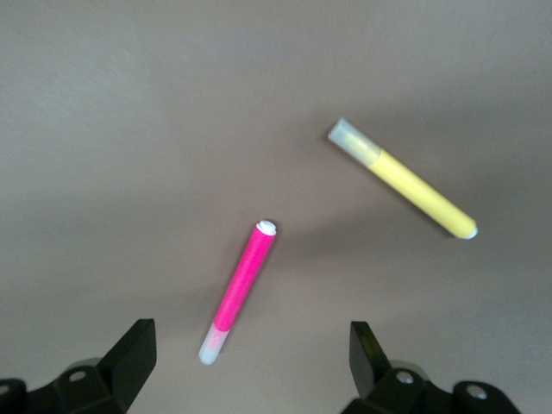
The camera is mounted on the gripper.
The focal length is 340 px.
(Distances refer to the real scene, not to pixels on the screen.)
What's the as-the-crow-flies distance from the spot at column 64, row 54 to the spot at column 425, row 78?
approximately 9.4 in
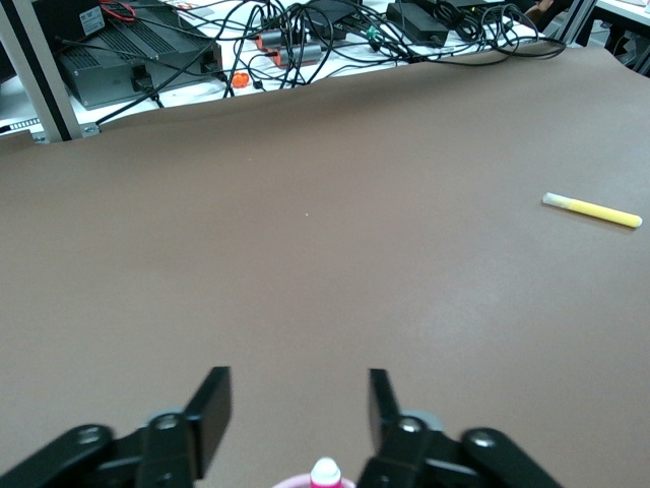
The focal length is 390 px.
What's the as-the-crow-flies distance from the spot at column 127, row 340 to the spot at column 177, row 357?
approximately 2.0 in
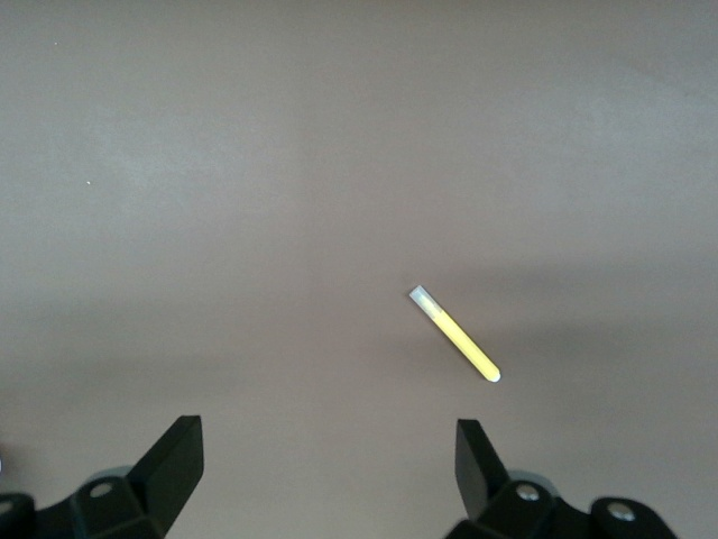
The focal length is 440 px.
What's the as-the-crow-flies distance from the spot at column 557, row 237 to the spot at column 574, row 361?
approximately 5.4 in
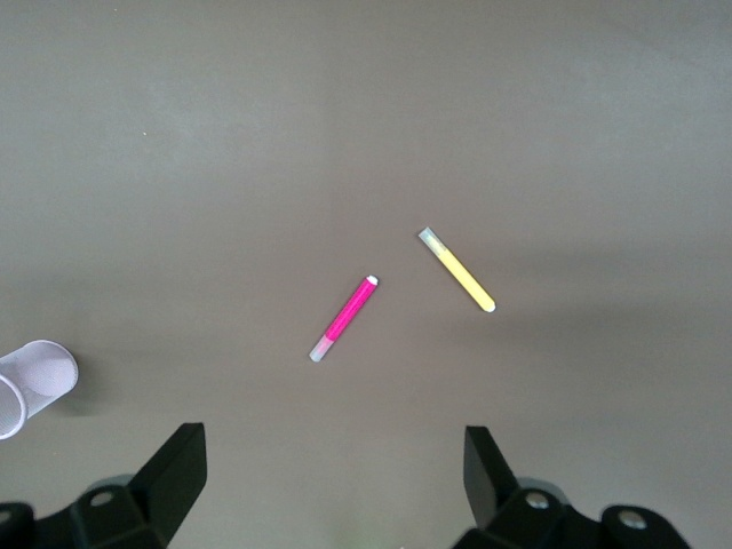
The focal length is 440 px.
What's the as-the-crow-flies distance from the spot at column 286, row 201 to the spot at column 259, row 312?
approximately 5.8 in
